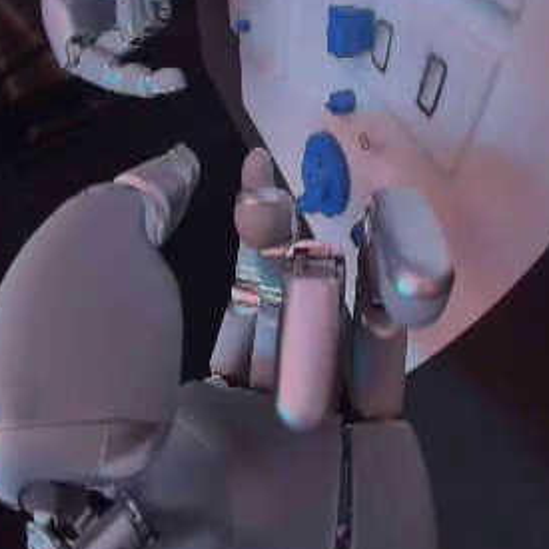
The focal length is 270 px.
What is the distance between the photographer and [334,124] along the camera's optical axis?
211 mm

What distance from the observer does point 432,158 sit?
12.6 cm

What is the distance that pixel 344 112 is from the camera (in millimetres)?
182

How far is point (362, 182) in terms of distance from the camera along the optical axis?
8.01 inches

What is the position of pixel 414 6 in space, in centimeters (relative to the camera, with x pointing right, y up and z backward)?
(7.8, 9.9, -10.1)

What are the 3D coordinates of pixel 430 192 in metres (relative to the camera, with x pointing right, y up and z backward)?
(0.093, 0.034, -0.145)

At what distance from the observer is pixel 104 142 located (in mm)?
787

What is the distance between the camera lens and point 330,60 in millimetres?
180

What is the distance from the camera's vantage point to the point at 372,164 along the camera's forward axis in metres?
0.186

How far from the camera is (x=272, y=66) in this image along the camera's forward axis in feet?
0.867

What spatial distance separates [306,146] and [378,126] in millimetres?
83

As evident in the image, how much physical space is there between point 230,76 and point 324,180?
319 mm

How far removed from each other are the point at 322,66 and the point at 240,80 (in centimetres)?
24.1

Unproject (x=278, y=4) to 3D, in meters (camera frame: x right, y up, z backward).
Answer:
(0.016, 0.196, -0.199)

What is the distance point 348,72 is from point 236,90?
1.005 ft

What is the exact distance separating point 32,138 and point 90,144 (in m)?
0.282

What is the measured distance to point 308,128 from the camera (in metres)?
0.254
